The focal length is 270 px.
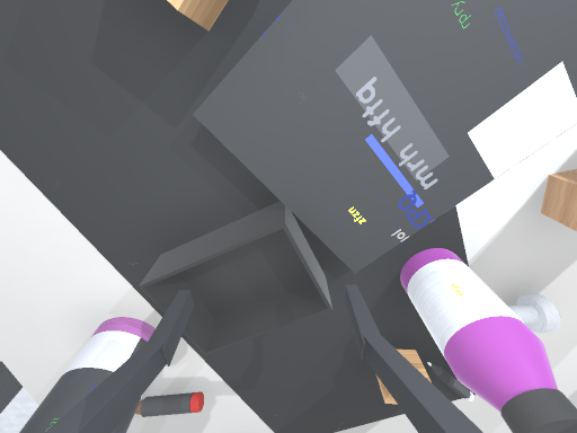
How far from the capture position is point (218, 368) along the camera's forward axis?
27.8 cm

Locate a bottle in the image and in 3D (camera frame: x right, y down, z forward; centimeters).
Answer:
(487, 344), at (10.6, 6.8, 14.3)

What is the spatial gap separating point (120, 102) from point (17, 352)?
27.8cm

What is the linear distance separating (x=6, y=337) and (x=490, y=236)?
1.442ft

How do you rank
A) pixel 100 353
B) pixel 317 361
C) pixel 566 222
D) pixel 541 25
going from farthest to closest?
pixel 317 361 → pixel 100 353 → pixel 566 222 → pixel 541 25

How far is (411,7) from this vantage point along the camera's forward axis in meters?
0.129

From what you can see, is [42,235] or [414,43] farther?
[42,235]

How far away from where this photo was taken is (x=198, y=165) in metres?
0.181

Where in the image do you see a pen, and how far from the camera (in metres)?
(452, 381), 0.280 metres

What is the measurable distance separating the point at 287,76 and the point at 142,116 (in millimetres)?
95

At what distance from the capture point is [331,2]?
0.128 m

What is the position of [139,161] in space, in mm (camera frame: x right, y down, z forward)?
(-100, -37, 180)

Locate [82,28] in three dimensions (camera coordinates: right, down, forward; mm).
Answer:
(-112, -102, 146)

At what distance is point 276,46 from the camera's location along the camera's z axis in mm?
135

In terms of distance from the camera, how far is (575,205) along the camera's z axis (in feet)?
0.577

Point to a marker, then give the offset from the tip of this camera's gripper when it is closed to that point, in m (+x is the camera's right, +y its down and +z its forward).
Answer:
(170, 404), offset (-0.115, 0.160, 0.154)

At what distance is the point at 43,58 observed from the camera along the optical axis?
15.2cm

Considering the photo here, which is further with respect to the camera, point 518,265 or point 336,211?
point 518,265

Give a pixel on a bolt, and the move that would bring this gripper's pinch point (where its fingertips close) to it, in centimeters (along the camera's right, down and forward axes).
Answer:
(538, 312), offset (21.6, 4.2, 9.3)

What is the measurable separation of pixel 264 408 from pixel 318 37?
0.362 meters

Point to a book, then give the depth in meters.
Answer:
(394, 108), 0.149 meters

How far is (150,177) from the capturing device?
0.185 meters

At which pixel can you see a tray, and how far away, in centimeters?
(242, 280), 22.2 centimeters
